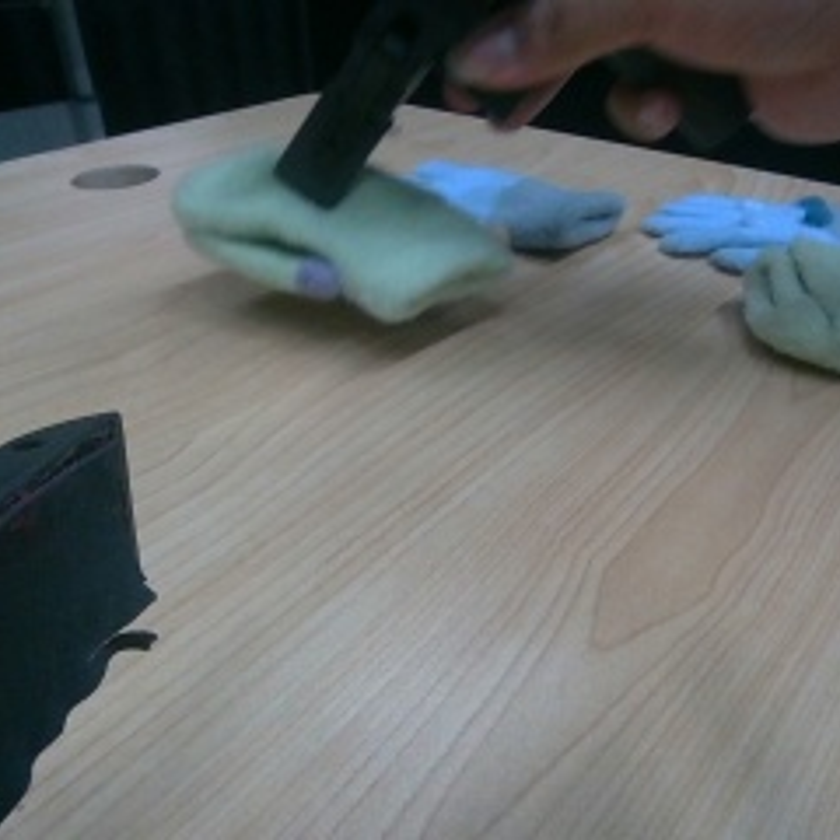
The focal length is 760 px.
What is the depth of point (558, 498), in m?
0.203
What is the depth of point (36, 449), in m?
0.080
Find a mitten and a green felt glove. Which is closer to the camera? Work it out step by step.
Mitten: pixel (722, 225), depth ≈ 34.9 cm
Green felt glove: pixel (390, 253), depth ≈ 25.4 cm
Compare the depths: 25.4 < 34.9
Closer to the camera: green felt glove
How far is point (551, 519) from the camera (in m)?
0.196
